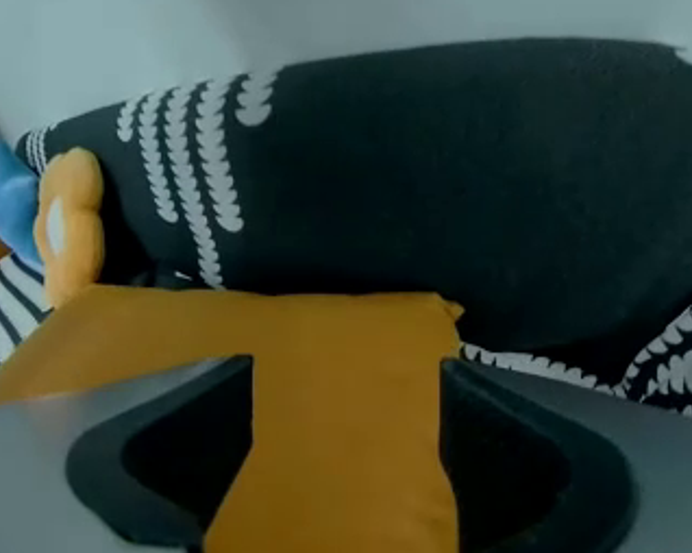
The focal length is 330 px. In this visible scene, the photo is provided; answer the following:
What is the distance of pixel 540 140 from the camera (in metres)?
0.200

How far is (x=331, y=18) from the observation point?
0.238 m

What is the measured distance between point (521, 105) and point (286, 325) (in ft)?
0.833

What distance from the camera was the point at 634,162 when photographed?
0.175 meters

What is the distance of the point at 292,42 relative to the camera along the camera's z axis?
10.57 inches

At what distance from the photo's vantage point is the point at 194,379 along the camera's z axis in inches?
3.03

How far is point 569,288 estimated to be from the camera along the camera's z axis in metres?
0.245

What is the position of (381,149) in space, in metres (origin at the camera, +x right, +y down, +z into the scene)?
(0.030, -0.105, 0.258)

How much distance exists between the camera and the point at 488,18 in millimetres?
194

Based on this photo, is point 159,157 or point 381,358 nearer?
point 381,358

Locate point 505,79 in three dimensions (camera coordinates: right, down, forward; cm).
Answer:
(11.7, -13.7, 19.3)

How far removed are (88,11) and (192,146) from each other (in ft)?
1.033

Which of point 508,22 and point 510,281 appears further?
point 510,281

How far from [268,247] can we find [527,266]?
0.875ft

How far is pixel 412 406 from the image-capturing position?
23.5 cm

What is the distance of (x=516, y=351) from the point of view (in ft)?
1.006

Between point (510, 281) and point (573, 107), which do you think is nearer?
point (573, 107)

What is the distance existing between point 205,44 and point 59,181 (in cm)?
37.5

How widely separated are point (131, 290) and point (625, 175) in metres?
0.482

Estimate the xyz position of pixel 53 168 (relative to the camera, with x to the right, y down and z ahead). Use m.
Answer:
(-0.547, -0.173, 0.468)

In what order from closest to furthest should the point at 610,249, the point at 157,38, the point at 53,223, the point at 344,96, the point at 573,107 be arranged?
the point at 573,107 → the point at 610,249 → the point at 344,96 → the point at 157,38 → the point at 53,223

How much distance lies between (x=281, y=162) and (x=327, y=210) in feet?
0.215

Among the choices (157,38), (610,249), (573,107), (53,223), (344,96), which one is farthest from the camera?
(53,223)
